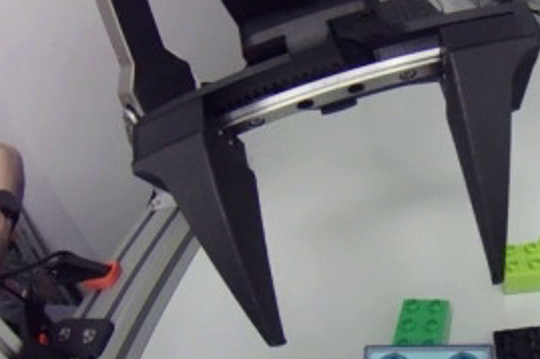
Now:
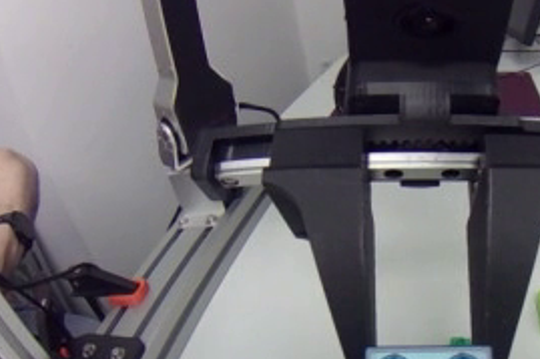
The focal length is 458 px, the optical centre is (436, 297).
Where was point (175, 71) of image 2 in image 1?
[131, 57]
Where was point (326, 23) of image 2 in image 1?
out of view
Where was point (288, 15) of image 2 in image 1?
out of view
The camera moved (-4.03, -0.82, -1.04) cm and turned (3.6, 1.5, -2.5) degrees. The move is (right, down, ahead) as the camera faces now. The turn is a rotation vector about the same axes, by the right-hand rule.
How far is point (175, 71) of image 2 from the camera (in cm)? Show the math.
Match in image 1: (131, 57)
Lens distortion: too large to triangulate
Depth by eye ≈ 33.4 cm
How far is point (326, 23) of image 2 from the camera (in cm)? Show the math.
Match in image 1: out of view, so can't triangulate
Depth by eye ≈ 241.9 cm
